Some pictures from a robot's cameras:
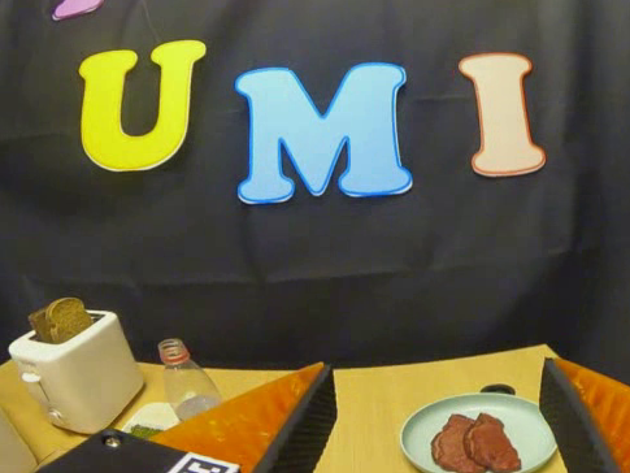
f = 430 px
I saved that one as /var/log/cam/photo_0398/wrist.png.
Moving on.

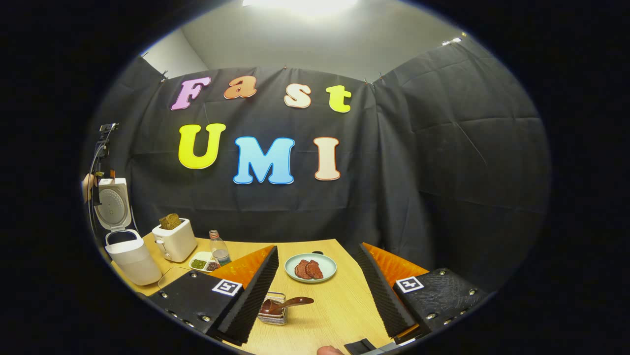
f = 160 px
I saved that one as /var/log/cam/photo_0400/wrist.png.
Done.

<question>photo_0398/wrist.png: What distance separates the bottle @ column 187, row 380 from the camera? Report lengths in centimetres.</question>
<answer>41.5</answer>
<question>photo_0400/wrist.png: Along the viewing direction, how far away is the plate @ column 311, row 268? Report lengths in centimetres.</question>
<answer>50.9</answer>
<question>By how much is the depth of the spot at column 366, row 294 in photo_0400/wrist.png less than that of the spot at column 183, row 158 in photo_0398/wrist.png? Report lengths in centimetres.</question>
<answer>50.0</answer>
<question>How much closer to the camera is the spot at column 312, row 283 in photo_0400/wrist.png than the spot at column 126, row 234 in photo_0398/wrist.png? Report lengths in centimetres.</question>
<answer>45.4</answer>
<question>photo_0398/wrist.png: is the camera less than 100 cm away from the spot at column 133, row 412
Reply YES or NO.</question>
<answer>YES</answer>
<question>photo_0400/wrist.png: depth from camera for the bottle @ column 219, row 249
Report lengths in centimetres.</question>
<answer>39.5</answer>
